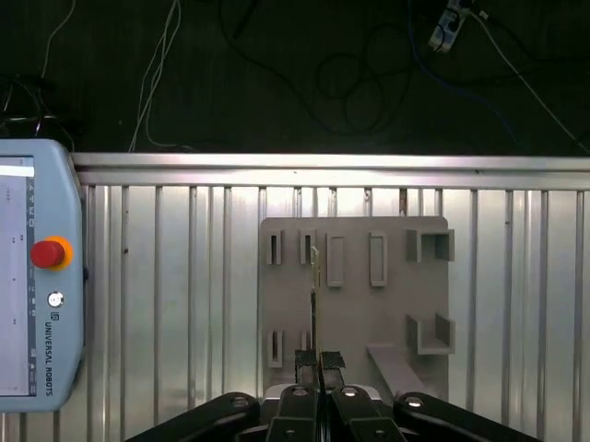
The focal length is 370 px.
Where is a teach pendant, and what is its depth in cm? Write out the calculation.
Pixel: (37, 277)
Edge pixels: (42, 139), (42, 411)
Apparent size = 411 - 139 = 272 px
Real size: about 29.4 cm
Depth = focal length * real size / apparent size = 370 * 29.4 / 272 = 40.0 cm
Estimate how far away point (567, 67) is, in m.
1.23
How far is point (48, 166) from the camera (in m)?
0.39
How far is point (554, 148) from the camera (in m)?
1.22
